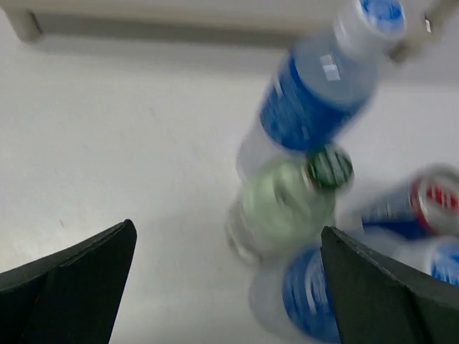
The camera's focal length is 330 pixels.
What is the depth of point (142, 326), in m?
0.279
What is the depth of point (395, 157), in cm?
40.2
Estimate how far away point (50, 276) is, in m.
0.086
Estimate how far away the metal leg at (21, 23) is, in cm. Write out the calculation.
Actual size ≈ 2.3 cm
Opposite edges: (13, 27), (34, 17)
Size in pixels = √((34 - 13)² + (27 - 17)²) = 23 px
Depth = focal length × actual size / size in pixels = 330 × 2.3 / 23 = 33.0 cm
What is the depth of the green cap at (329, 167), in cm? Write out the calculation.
Actual size ≈ 2.2 cm
Opposite edges: (319, 151), (341, 186)
Size in pixels = √((341 - 319)² + (186 - 151)²) = 41 px
Depth = focal length × actual size / size in pixels = 330 × 2.2 / 41 = 17.7 cm
